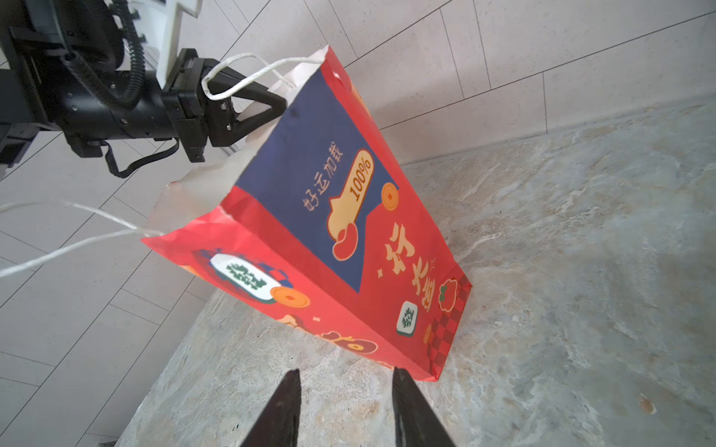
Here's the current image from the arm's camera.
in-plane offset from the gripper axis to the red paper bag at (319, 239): left: 13 mm / up: 23 mm
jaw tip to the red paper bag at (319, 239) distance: 72 mm
